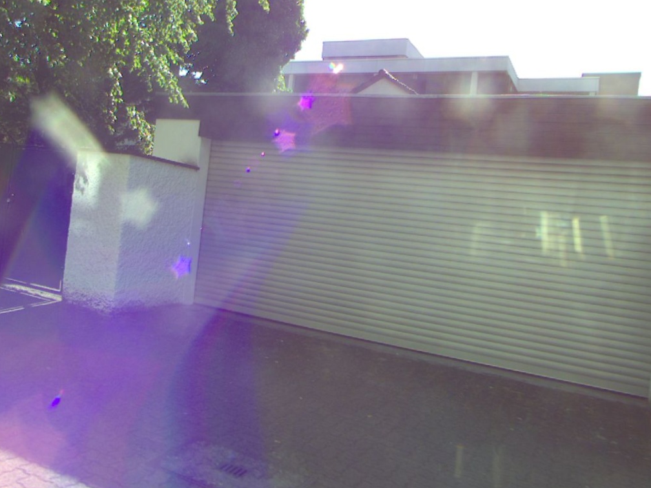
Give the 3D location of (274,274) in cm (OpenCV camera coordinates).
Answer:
(-67, 37, 827)

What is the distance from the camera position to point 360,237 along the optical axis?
7870mm

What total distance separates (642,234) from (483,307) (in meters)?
1.64

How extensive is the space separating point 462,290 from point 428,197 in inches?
41.9

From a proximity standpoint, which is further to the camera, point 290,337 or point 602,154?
point 290,337

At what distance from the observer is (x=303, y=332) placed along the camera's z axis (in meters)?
8.04

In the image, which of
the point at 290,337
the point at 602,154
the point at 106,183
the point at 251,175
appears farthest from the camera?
the point at 251,175

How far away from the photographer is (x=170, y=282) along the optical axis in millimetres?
8063

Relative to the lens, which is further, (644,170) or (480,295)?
(480,295)

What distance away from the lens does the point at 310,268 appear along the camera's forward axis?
808cm

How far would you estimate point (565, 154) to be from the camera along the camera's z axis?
22.4 feet

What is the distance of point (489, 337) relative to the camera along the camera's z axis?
7321 millimetres

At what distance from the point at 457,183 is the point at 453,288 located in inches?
45.1

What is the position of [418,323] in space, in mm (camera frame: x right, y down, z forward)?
(1012, 860, 7607)

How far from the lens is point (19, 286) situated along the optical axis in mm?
7680

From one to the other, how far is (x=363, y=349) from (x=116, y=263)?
2967 mm

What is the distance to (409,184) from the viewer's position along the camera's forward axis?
302 inches

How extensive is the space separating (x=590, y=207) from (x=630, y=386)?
172 centimetres

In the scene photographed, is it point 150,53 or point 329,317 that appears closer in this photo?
point 150,53

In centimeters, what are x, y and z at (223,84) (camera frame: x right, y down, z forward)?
(-291, -440, 1784)

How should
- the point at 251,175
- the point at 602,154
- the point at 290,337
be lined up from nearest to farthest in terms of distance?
the point at 602,154 < the point at 290,337 < the point at 251,175

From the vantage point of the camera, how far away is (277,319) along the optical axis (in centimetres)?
821

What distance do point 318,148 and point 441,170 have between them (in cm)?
152
